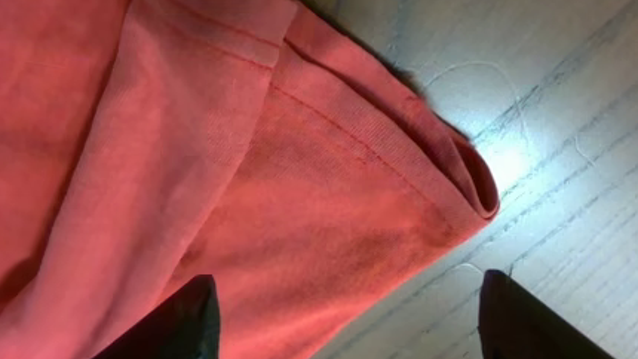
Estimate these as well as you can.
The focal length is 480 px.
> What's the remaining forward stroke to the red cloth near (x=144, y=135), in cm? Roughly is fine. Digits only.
6
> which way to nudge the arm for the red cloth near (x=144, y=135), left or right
left
